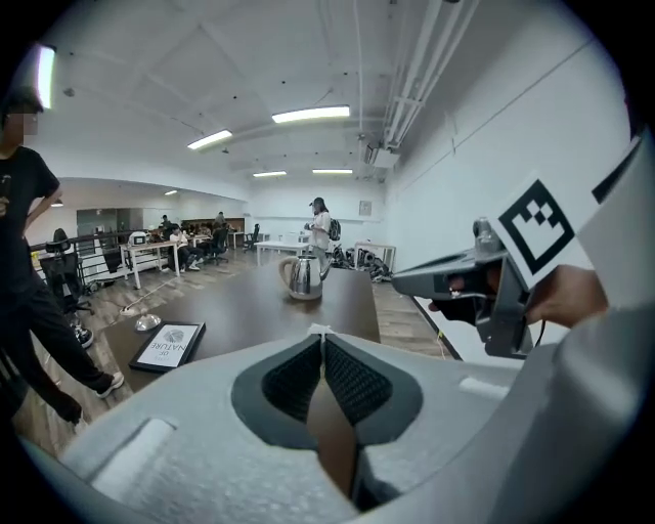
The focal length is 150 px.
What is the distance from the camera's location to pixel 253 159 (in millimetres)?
4439

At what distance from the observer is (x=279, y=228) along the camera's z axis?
5927 millimetres

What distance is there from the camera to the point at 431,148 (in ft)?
5.833

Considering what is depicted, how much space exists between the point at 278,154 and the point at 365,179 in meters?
3.230

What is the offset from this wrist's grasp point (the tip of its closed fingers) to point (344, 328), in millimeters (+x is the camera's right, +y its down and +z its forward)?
(59, 167, 363)

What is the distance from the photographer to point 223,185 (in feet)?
15.157

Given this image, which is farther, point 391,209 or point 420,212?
point 391,209

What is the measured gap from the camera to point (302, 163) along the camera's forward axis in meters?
4.754

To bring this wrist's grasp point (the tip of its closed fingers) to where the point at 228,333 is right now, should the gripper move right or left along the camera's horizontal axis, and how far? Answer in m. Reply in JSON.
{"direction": "left", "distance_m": 0.286}

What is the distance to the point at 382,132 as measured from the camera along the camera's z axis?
270.7cm

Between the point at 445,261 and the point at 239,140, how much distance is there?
4906 mm

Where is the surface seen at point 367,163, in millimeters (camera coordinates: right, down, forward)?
(1175, -2573, 3634)

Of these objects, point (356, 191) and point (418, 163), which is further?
point (356, 191)

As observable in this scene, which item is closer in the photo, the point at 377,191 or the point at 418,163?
the point at 418,163

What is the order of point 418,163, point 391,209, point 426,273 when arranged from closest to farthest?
point 426,273, point 418,163, point 391,209

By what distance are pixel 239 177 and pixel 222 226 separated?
283.8 centimetres

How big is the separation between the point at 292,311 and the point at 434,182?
2.519 m

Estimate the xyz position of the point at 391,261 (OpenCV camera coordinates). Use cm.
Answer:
(178.4, 4.0, 387.2)

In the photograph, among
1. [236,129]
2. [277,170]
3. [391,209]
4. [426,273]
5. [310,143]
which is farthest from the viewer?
[277,170]

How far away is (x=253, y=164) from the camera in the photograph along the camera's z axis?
4.769m

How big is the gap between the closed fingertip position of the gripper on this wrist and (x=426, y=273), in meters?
0.112

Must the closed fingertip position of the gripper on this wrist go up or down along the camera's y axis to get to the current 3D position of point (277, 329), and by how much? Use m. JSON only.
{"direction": "down", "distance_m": 0.160}

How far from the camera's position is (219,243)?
3698mm

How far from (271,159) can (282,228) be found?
2.579 m

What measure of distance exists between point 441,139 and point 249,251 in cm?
649.7

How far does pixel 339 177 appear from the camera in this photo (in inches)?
214.09

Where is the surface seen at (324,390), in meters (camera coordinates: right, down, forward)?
(0.003, 0.262, 0.255)
